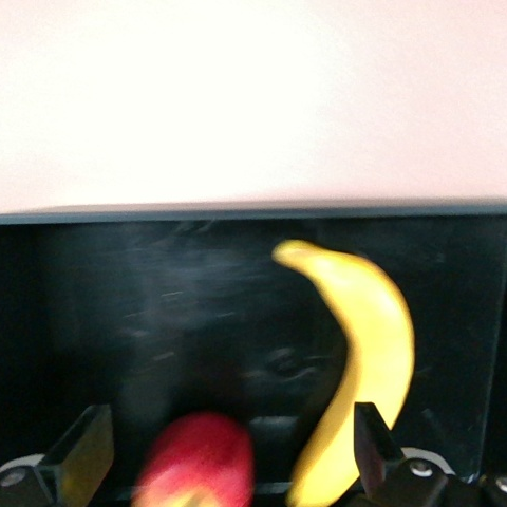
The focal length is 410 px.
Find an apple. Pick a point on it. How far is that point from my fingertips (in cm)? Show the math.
Where the fingertips would meet: at (235, 412), depth ≈ 16.4 cm
Apple: at (200, 462), depth ≈ 24.7 cm
Ahead = object depth − fingertip depth = 24.7 − 16.4 = 8.3 cm
Right of the fingertips ≈ -2.7 cm
Down from the fingertips ≈ 6.1 cm
Distance = √(ahead² + right² + down²) = √(8.3² + (-2.7)² + 6.1²) = 10.6 cm
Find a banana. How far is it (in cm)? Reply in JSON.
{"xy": [369, 306], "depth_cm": 24.6}
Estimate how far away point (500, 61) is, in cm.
23.9
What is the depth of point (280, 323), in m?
0.276
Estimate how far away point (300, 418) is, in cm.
29.6
